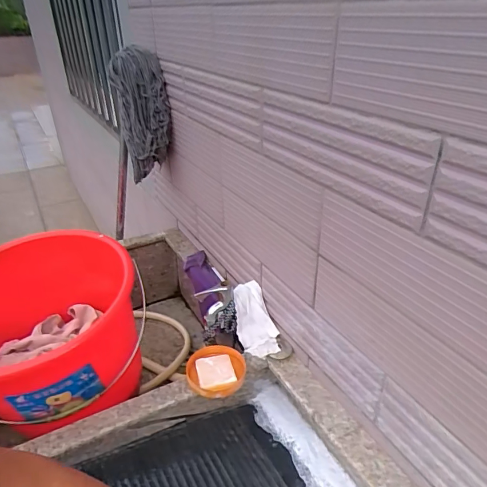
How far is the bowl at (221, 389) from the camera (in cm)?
66.3
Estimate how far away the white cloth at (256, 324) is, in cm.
74.4
